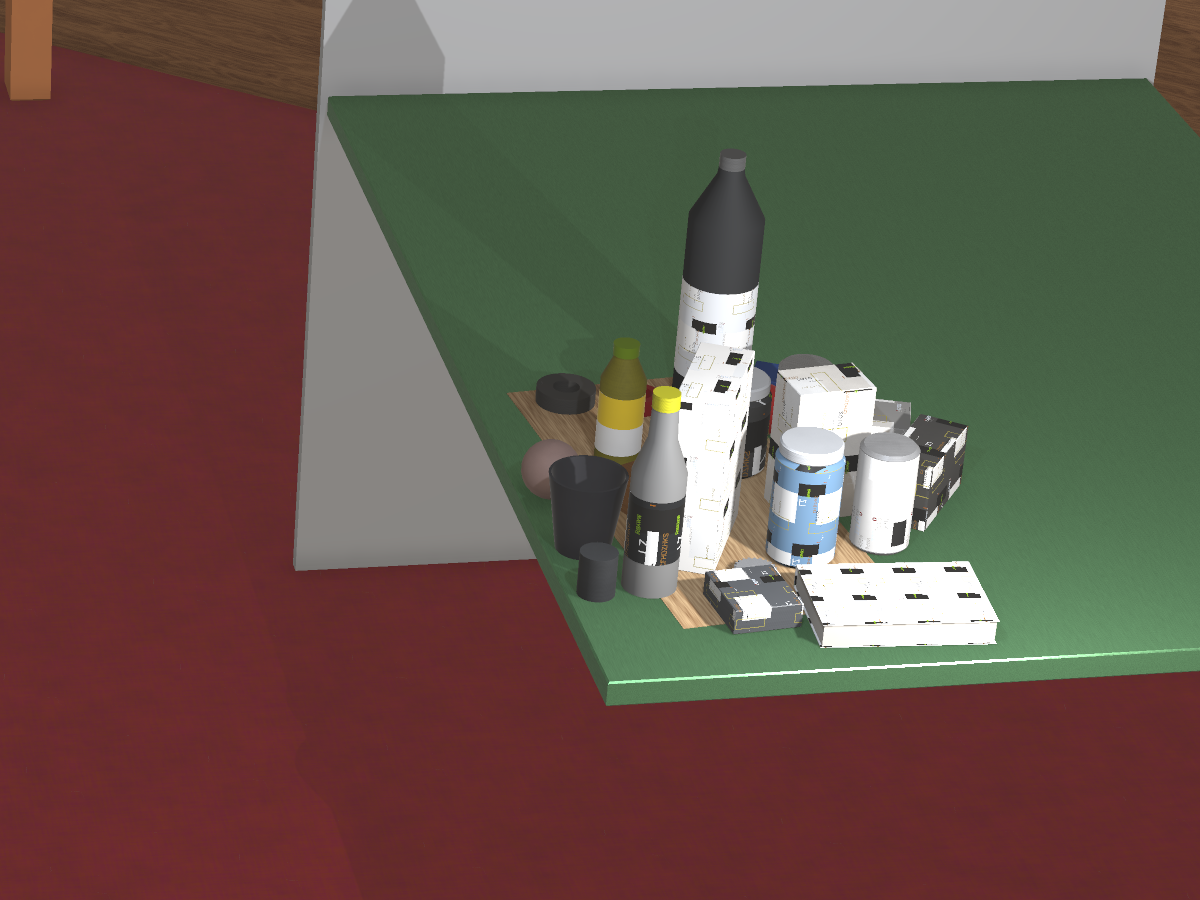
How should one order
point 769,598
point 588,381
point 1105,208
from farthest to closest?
1. point 1105,208
2. point 588,381
3. point 769,598

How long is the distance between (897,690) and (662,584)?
4.519 ft

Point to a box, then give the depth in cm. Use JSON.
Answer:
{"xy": [753, 599], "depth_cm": 456.9}

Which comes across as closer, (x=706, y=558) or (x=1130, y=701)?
(x=706, y=558)

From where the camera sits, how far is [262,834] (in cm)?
547.8

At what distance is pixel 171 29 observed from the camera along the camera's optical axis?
300.22 inches

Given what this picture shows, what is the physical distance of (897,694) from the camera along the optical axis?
19.419 ft

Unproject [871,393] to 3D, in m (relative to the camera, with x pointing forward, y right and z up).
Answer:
(4.749, 0.298, 0.062)

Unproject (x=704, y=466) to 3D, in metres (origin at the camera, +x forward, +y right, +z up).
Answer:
(4.611, 0.111, -0.018)

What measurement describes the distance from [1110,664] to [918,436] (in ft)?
1.288

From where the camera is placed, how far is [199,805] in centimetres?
552.8

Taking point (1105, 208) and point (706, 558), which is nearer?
point (706, 558)

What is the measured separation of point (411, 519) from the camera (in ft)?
20.019

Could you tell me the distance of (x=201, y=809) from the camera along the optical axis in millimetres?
5519

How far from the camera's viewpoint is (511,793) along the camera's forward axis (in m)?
5.613

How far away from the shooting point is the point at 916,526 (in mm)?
4798

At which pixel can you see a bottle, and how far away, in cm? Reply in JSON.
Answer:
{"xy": [621, 404], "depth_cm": 483.7}

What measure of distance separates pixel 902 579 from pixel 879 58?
147.2cm

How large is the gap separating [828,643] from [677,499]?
0.721 ft
